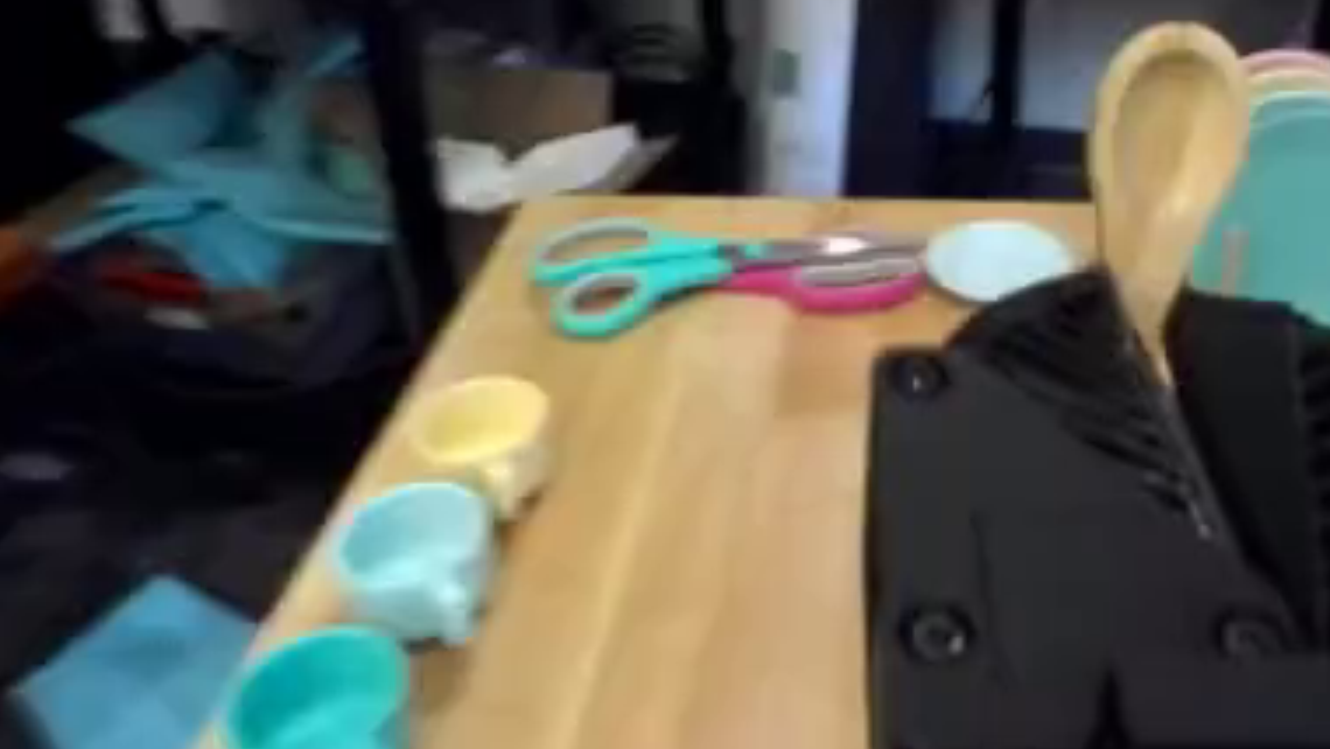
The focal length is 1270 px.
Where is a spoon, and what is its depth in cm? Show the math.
Location: (1170, 180)
Opposite edges: (1085, 151), (1217, 207)
Size in the image = sqrt((1217 - 1085)**2 + (207 - 151)**2) = 143 px
Actual size ~ 2.2 cm
Depth = focal length * actual size / size in the image = 1270 * 2.2 / 143 = 19.5 cm
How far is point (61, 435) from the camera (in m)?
1.868
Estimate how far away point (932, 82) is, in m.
2.480
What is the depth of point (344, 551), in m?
0.471
